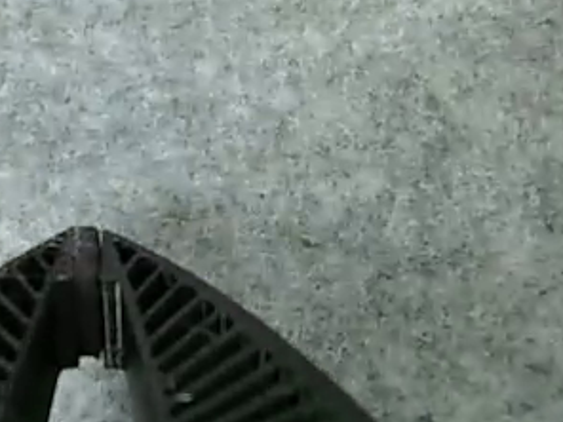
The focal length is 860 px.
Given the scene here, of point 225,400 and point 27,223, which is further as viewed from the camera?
point 27,223

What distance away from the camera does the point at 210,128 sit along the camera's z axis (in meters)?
0.15

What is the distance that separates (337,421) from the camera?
9.2 cm

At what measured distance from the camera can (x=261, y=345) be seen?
0.10 metres

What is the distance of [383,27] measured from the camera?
0.494ft

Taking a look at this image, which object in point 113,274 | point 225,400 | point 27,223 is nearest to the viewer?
point 225,400

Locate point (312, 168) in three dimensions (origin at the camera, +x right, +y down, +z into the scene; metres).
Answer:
(0.005, -0.007, 0.148)

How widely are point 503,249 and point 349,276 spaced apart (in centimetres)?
2.5

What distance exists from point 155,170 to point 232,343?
4.9 centimetres

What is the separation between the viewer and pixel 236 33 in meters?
0.15

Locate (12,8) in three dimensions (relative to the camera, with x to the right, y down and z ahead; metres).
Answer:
(-0.046, -0.035, 0.142)

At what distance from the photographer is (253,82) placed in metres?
0.15

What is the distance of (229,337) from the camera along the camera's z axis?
0.10 m

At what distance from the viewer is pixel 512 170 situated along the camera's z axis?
0.496 ft

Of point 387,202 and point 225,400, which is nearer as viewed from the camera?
point 225,400

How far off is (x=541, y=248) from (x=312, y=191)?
0.04m

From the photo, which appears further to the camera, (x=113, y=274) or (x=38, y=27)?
(x=38, y=27)

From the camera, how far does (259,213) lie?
0.479ft

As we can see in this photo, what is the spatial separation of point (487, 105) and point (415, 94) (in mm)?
12

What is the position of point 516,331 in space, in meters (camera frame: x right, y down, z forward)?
(0.036, 0.019, 0.149)

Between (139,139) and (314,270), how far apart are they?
0.04m

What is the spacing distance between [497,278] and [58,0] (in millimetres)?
86

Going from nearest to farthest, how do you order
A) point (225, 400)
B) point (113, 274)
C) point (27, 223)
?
point (225, 400), point (113, 274), point (27, 223)
